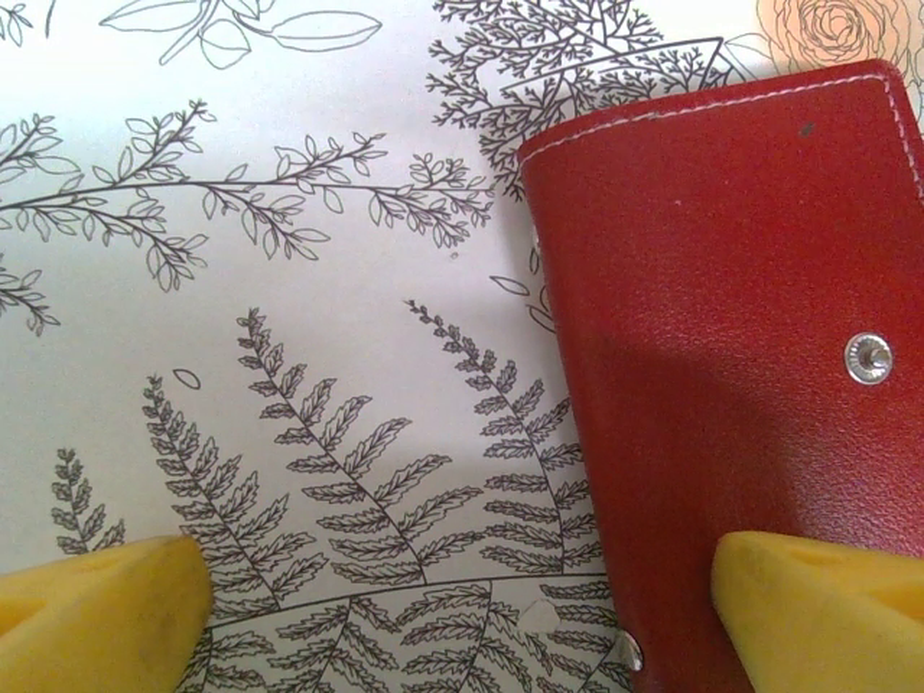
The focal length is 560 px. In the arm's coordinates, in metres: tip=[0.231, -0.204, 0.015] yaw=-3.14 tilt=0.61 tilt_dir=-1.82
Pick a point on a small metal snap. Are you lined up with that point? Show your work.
Small metal snap: at (868, 354)
Going straight down, the gripper lands at: (471, 545)
Offset right in the picture ≈ 0.066 m
Offset up in the picture ≈ 0.033 m
Picture right, in the arm's axes = (cos(yaw), sin(yaw)) = (cos(-3.14), sin(-3.14)) = (-1.000, -0.002)
Picture up, in the arm's axes = (-sin(yaw), cos(yaw)) = (0.002, -1.000)
Move = offset right × picture right + offset up × picture up = 0.066 × (-1.000, -0.002) + 0.033 × (0.002, -1.000) = (-0.066, -0.033) m
New position = tip + move = (0.231, -0.204) + (-0.066, -0.033) = (0.165, -0.237) m
Distance to move = √((-0.066)² + (-0.033)²) = 0.074 m
Lined up (within 0.02 m)? 0.074 ≥ 0.02, so no
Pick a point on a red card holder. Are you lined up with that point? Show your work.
Red card holder: at (729, 230)
Going straight down, the gripper lands at: (471, 545)
Offset right in the picture ≈ 0.042 m
Offset up in the picture ≈ 0.054 m
Picture right, in the arm's axes = (cos(yaw), sin(yaw)) = (cos(-3.14), sin(-3.14)) = (-1.000, -0.002)
Picture up, in the arm's axes = (-sin(yaw), cos(yaw)) = (0.002, -1.000)
Move = offset right × picture right + offset up × picture up = 0.042 × (-1.000, -0.002) + 0.054 × (0.002, -1.000) = (-0.042, -0.054) m
New position = tip + move = (0.231, -0.204) + (-0.042, -0.054) = (0.189, -0.258) m
Distance to move = √((-0.042)² + (-0.054)²) = 0.068 m
Lined up (within 0.02 m)? 0.068 ≥ 0.02, so no
